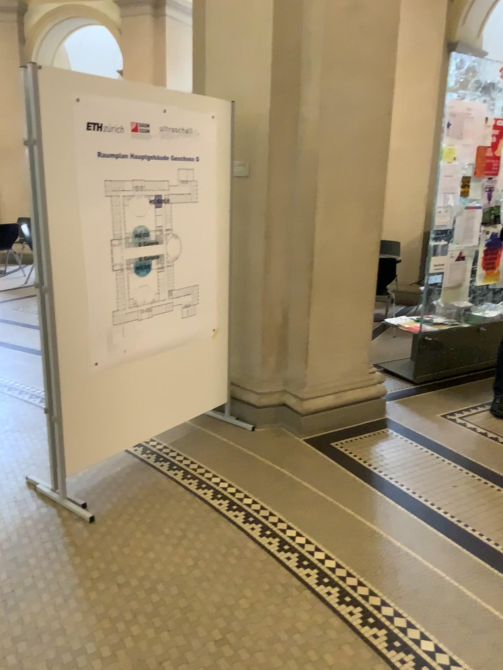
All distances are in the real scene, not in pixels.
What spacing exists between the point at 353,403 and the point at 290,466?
74cm

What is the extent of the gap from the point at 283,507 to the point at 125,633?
979 millimetres

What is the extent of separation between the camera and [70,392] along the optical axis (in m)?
2.57

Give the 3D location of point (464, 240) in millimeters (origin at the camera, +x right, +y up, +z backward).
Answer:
(1636, 716, -4316)

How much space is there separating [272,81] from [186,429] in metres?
2.08

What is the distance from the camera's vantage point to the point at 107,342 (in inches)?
106

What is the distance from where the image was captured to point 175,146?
9.22 ft

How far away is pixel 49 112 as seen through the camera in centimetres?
223

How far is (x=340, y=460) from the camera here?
124 inches

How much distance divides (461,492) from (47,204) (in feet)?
7.90

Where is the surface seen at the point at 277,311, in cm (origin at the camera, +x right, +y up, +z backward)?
(16, 13, -344)

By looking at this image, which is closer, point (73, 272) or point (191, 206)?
point (73, 272)

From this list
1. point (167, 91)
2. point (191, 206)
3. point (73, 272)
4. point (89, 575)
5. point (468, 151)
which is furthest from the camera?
point (468, 151)

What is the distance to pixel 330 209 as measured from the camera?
3.26 metres

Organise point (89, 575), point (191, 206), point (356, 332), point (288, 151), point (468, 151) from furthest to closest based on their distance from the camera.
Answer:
point (468, 151)
point (356, 332)
point (288, 151)
point (191, 206)
point (89, 575)

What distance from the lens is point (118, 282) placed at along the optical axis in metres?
2.68

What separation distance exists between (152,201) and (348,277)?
51.9 inches

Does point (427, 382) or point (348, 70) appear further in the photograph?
point (427, 382)

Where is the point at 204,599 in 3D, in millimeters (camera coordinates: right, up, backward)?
(-181, -999, -2086)

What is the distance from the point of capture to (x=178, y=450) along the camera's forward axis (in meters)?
3.22

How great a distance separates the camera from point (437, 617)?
6.63ft

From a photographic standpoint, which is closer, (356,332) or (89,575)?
(89,575)

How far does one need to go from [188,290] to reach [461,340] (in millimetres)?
2493
